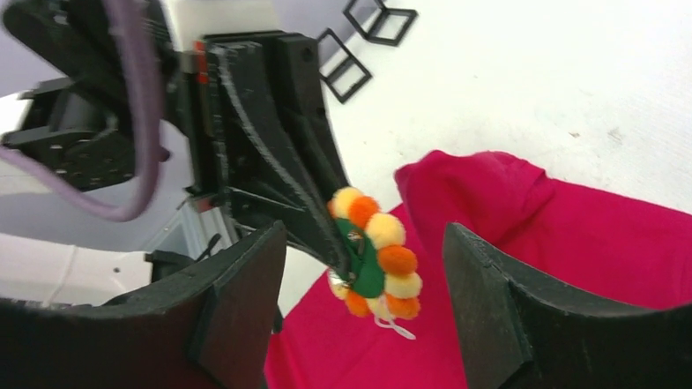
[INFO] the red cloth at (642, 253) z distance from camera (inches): 13.1
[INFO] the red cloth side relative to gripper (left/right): right
